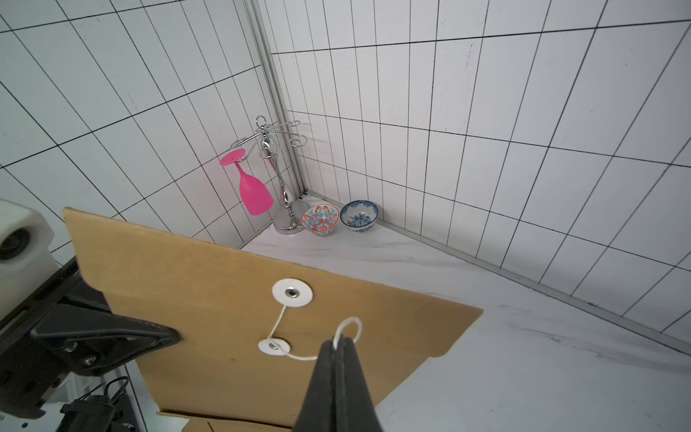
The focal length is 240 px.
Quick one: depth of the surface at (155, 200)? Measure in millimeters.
Somewhere near 643 millimeters.
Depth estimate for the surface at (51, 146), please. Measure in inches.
The depth is 18.8 inches.
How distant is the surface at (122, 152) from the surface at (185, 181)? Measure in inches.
My estimate is 5.9 inches.
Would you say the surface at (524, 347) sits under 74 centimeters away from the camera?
Yep
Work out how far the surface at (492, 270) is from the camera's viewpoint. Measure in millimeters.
Estimated at 595 millimeters.
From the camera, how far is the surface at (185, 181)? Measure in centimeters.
Depth: 68.7 centimeters.
